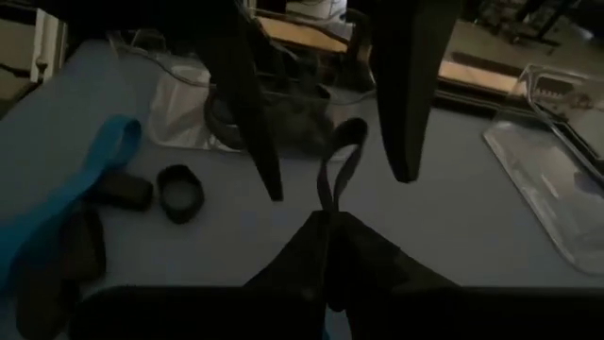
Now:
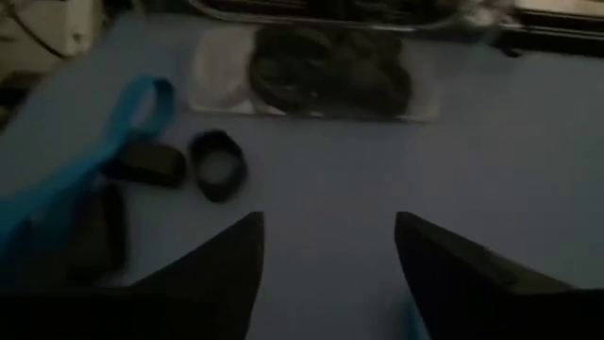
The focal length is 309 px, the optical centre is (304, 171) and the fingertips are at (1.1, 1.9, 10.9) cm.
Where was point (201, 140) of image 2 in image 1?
[167, 172]
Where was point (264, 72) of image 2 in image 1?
[217, 114]
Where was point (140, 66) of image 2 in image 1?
[108, 102]
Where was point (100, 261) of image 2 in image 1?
[86, 273]
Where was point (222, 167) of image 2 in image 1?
[184, 195]
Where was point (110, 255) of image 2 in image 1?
[96, 268]
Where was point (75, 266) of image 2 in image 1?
[66, 279]
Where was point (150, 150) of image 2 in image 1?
[126, 182]
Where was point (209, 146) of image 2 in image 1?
[171, 177]
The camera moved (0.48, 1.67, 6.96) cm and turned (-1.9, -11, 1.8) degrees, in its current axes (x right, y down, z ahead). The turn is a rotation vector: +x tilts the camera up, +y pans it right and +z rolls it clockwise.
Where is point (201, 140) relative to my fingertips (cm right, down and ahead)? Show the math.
Match in image 1: (167, 172)
Lens distortion: small
Without the rotation = (167, 172) rotated by (1.9, 11, -1.8) degrees = (233, 165)
Parallax in x = 233 - 201 = 32 px
Pixels from centre = 233 - 304 = -71 px
Depth = (focal length × move right - pixels from centre × move ahead) / parallax = (309 × 0.48 - (-71) × 6.96) / 32 = (148.32 - (-494.16)) / 32 = 642.48 / 32 = 20.1 cm
Right of the camera = (x - centre x) × depth / focal length = (201 - 304) × 20.1 / 309 = -6.7 cm
Down from the camera = (y - centre y) × depth / focal length = (140 - 171) × 20.1 / 309 = -2.0 cm
From the fingertips = (right, down, depth) - fingertips = (-6.7, -2.0, 20.1) - (1.1, 1.9, 10.9) = (-7.8, -3.9, 9.2) cm
Between the fingers? no
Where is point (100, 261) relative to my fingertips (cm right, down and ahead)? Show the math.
Match in image 1: (86, 273)
Lens distortion: small
Without the rotation = (86, 273) rotated by (1.9, 11, -1.8) degrees = (169, 257)
Parallax in x = 169 - 100 = 69 px
Pixels from centre = 169 - 304 = -135 px
Depth = (focal length × move right - pixels from centre × move ahead) / parallax = (309 × 0.48 - (-135) × 6.96) / 69 = (148.32 - (-939.6)) / 69 = 1087.92 / 69 = 15.8 cm
Right of the camera ≈ -10.6 cm
Down from the camera ≈ 4.6 cm
From the fingertips = (right, down, depth) - fingertips = (-10.6, 4.6, 15.8) - (1.1, 1.9, 10.9) = (-11.7, 2.7, 4.9) cm
Between the fingers? no
